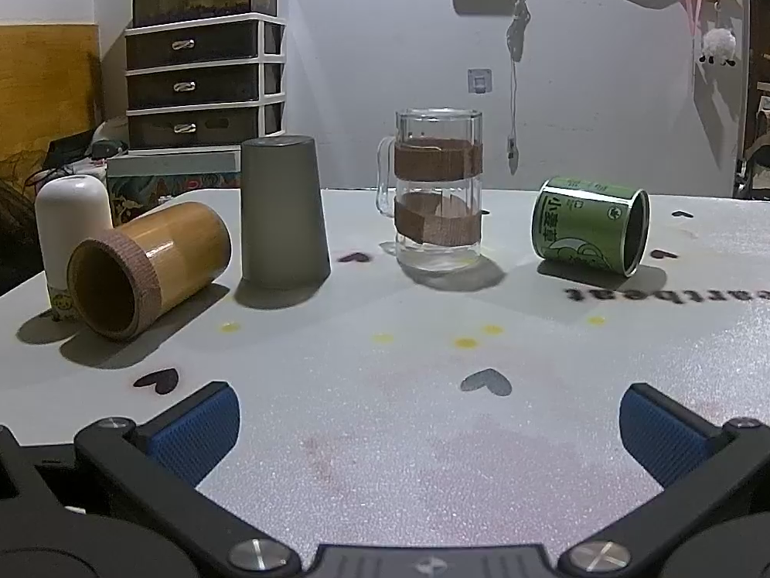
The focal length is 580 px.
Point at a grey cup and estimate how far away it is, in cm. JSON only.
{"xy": [284, 211], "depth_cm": 44.0}
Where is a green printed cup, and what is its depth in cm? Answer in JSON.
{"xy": [591, 228], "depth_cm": 44.7}
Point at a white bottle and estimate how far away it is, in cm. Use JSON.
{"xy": [72, 230], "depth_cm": 36.0}
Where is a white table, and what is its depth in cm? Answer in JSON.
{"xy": [400, 432], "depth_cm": 27.4}
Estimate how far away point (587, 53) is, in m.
1.247
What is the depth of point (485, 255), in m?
0.521
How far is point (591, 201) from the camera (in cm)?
45.1
